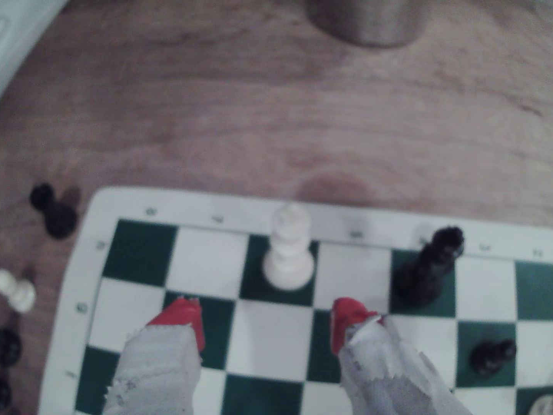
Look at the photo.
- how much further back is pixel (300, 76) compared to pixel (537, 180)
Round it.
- 4 cm
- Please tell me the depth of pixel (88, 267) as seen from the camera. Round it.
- 24 cm
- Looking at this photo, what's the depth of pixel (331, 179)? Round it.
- 27 cm
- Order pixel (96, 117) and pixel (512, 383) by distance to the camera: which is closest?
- pixel (512, 383)
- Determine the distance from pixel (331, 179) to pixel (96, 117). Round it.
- 16 cm
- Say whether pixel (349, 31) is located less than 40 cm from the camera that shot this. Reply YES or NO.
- YES
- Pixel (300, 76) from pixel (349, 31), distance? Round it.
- 5 cm
